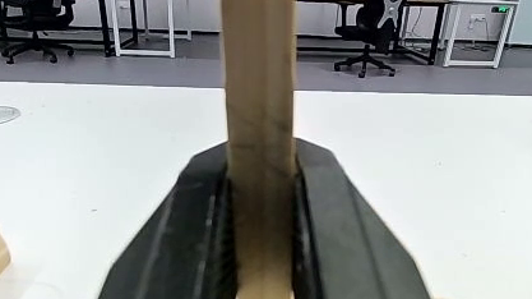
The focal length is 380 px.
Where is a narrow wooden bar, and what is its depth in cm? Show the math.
Position in the image: (260, 90)
Opposite edges: (227, 171), (294, 168)
Apparent size = √((294 - 227)² + (171 - 168)²) = 67 px
Actual size ≈ 1.3 cm
Depth = focal length × actual size / apparent size = 380 × 1.3 / 67 = 7.4 cm
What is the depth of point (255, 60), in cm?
6.8
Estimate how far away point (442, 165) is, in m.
0.35
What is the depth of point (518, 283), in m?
0.22
